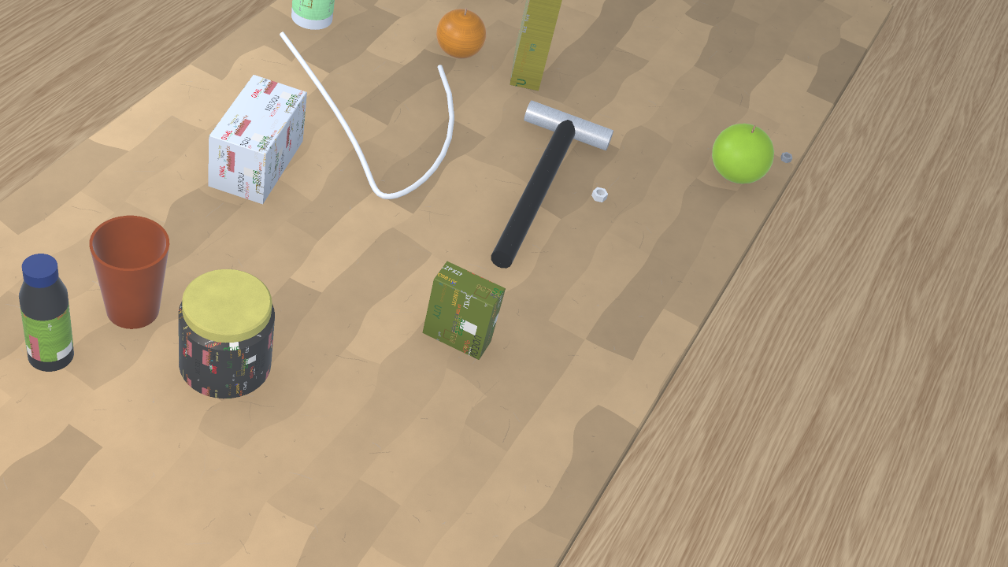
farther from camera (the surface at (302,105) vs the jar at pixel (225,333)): surface at (302,105)
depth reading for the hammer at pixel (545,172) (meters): 1.47
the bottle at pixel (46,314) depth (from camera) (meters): 1.12
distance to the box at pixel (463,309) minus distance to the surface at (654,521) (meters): -0.68
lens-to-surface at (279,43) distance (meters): 1.58
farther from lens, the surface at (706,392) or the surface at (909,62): surface at (909,62)
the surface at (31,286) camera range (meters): 1.10
